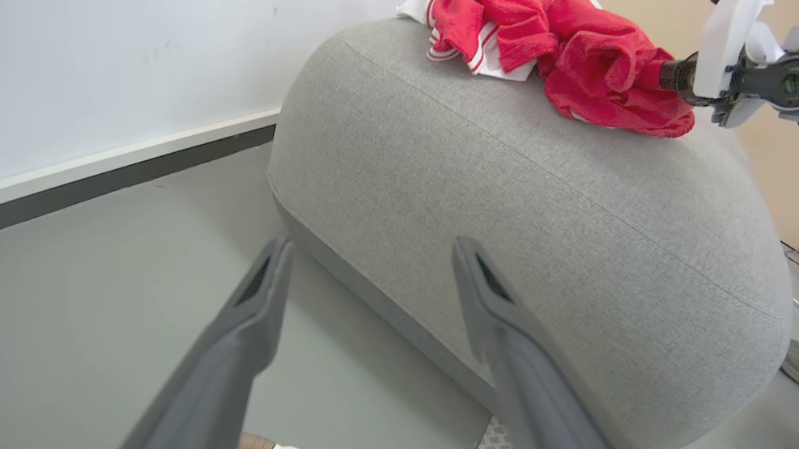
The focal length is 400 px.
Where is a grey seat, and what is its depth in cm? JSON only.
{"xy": [533, 217], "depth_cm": 34.7}
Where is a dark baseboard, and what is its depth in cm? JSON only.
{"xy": [48, 197], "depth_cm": 51.8}
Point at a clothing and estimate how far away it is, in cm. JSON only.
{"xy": [541, 40], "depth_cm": 37.7}
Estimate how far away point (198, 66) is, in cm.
58.5
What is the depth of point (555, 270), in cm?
34.4
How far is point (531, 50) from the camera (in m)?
0.384
